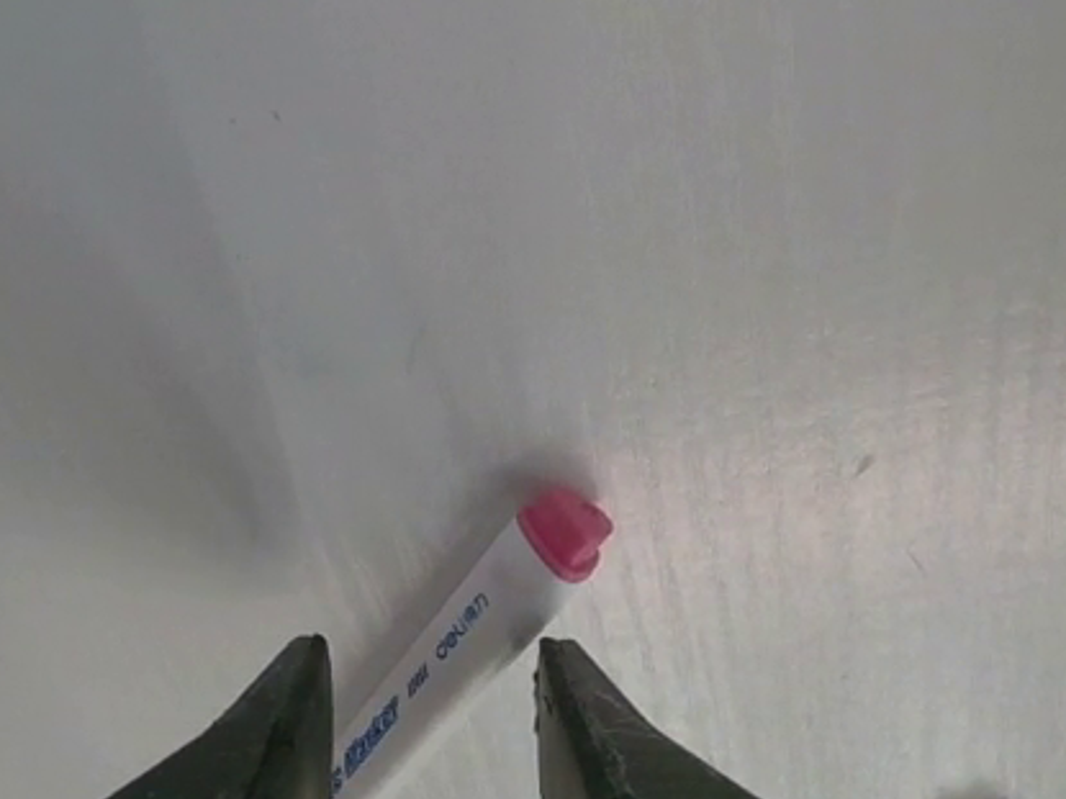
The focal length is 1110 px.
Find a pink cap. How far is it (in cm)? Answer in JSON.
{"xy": [566, 522], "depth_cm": 14.5}
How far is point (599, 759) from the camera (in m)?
0.098
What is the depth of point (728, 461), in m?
0.145
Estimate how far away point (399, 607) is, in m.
0.157
